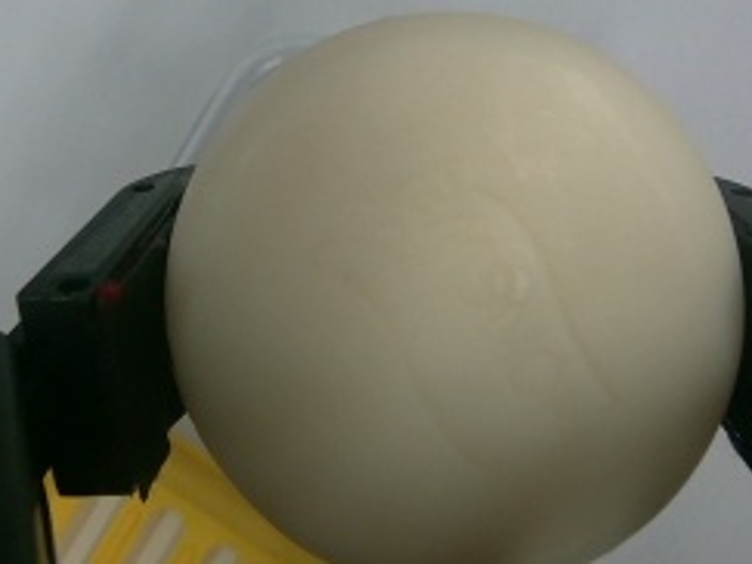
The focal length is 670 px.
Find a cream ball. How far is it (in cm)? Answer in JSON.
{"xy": [456, 264], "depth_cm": 6.8}
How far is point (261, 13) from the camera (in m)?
0.185
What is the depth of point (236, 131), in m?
0.076
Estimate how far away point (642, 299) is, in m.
0.070
